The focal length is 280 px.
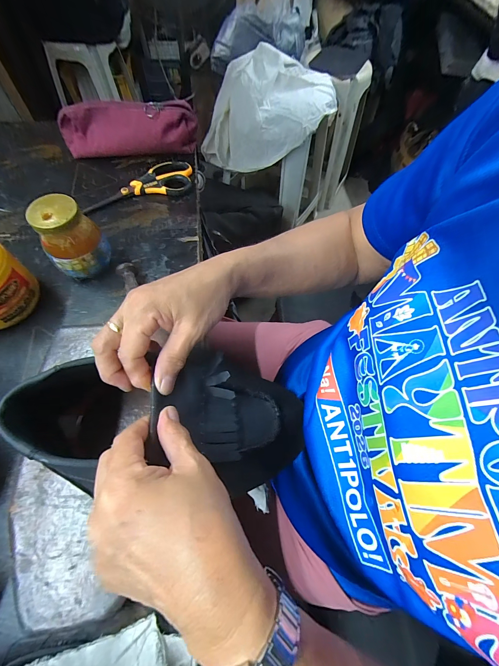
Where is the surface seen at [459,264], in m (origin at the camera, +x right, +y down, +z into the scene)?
(0.132, -0.043, 0.175)

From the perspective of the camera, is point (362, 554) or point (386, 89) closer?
point (362, 554)

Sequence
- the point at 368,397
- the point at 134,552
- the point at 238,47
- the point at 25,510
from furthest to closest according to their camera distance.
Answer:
the point at 238,47, the point at 25,510, the point at 368,397, the point at 134,552

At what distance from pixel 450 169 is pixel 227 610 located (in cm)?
29.8

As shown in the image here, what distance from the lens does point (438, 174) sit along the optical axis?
0.680ft

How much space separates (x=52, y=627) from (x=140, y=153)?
62.9 centimetres

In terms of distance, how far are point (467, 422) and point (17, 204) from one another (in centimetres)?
62.6

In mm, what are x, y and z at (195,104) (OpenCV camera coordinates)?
(-271, -1139, 1385)

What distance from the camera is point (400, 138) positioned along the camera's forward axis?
1434mm

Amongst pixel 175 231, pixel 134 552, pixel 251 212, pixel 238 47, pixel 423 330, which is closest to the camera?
pixel 134 552

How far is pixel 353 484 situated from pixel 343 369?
0.09 m

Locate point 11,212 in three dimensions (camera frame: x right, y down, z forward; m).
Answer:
(-0.374, -0.189, 0.438)

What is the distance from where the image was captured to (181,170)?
19.14 inches

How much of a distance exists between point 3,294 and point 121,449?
267 millimetres

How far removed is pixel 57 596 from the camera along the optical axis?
221 millimetres

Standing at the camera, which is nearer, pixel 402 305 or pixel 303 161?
pixel 402 305

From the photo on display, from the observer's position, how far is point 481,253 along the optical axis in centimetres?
16.4

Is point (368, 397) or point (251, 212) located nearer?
point (368, 397)

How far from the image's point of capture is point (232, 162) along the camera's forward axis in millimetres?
1004

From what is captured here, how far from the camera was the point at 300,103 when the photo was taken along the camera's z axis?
2.911ft

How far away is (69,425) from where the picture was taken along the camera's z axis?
0.27 metres

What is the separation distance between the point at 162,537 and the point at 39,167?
0.62m

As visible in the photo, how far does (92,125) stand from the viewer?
18.86 inches
